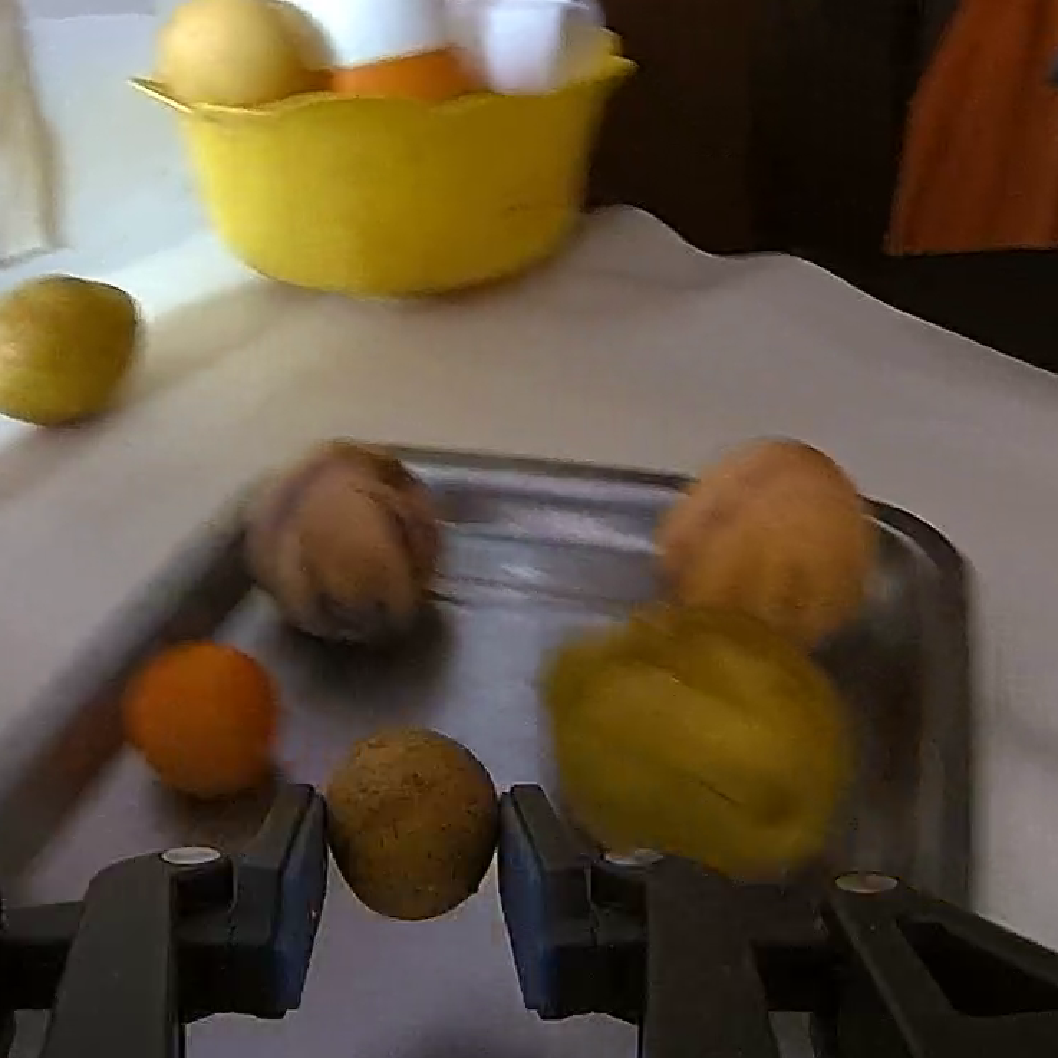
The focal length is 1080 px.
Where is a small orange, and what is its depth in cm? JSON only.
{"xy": [203, 704], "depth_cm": 22.1}
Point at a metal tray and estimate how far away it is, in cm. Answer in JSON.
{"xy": [546, 547], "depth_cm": 29.5}
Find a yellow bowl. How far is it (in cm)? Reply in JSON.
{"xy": [371, 198], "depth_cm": 39.5}
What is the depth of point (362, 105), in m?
0.358
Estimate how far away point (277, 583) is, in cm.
25.9
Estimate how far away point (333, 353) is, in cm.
41.2
